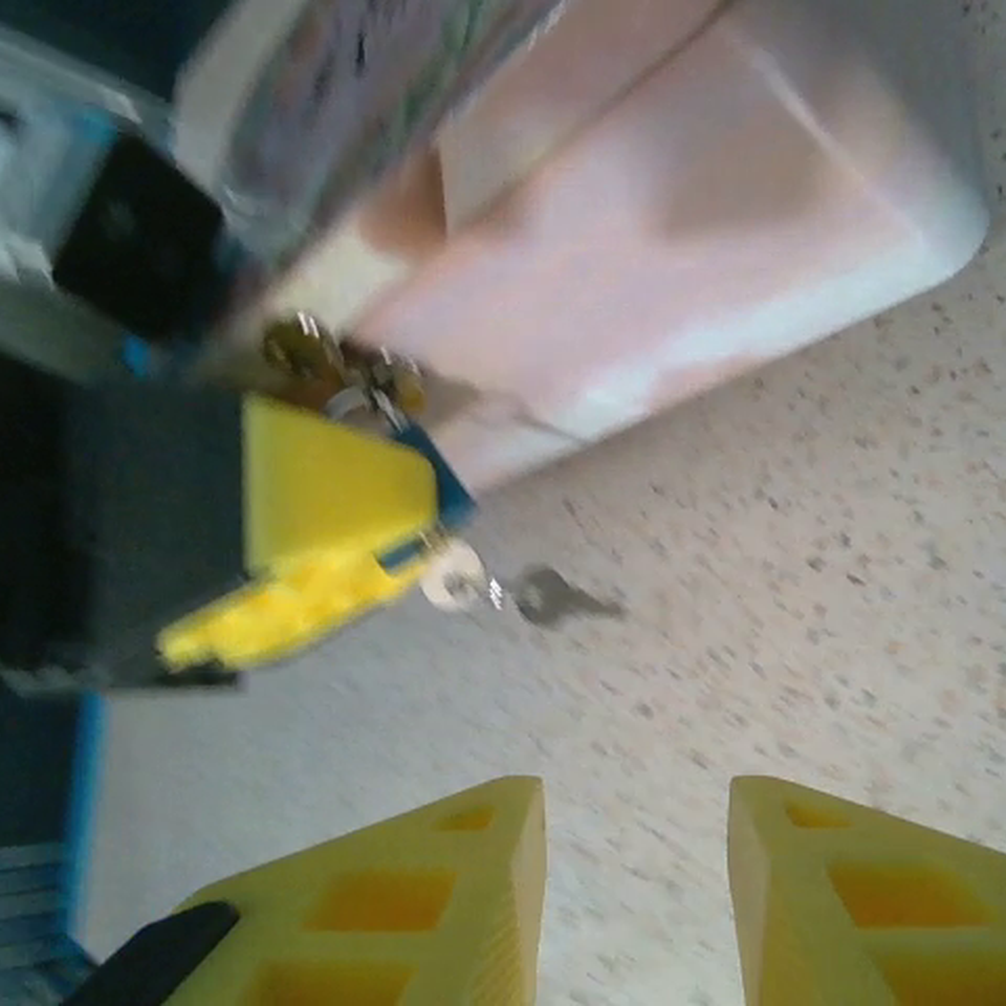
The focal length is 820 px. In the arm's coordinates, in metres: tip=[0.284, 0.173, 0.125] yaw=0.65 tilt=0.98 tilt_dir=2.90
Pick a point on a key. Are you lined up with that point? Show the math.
Key: pixel (543, 596)
Spot straight below the gripper: (1003, 766)
Error right in the image ≈ -0.148 m
Error up in the image ≈ 0.052 m
Image right, in the arm's axes = (cos(yaw), sin(yaw)) = (cos(0.65), sin(0.65)) = (0.796, 0.605)
Image up, in the arm's axes = (-sin(yaw), cos(yaw)) = (-0.605, 0.796)
Move = error right × image right + error up × image up = -0.148 × (0.796, 0.605) + 0.052 × (-0.605, 0.796) = (-0.149, -0.048) m
New position = tip + move = (0.284, 0.173) + (-0.149, -0.048) = (0.135, 0.125) m
Length of the move = √((-0.149)² + (-0.048)²) = 0.157 m
Lined up (within 0.02 m)? 0.157 ≥ 0.02, so no
